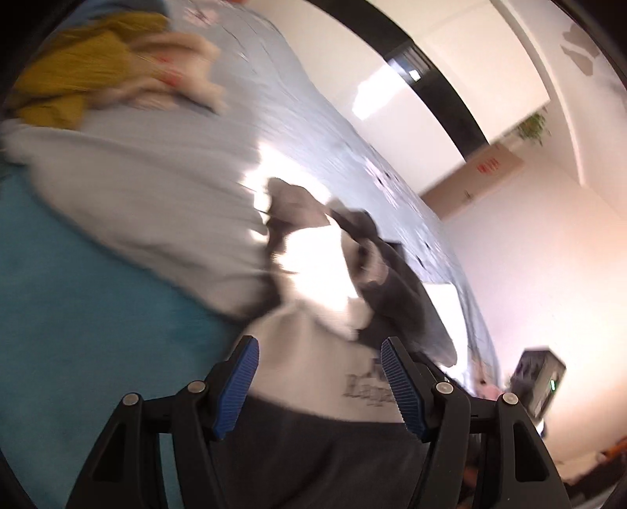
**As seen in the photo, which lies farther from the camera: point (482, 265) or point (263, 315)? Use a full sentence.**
Depth comparison of point (482, 265) and point (263, 315): the farther is point (482, 265).

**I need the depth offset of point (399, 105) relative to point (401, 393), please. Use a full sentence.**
The depth of point (399, 105) minus the depth of point (401, 393) comes out to 1.221 meters.

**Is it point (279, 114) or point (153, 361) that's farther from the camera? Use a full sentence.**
Out of point (279, 114) and point (153, 361), the one further from the camera is point (279, 114).

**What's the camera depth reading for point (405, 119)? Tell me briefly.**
Looking through the camera, point (405, 119) is about 1.377 meters away.

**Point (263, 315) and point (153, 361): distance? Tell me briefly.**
distance from point (263, 315) to point (153, 361) is roughly 0.101 meters

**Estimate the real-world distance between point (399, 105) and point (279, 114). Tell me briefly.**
distance from point (399, 105) to point (279, 114) is roughly 1.299 meters

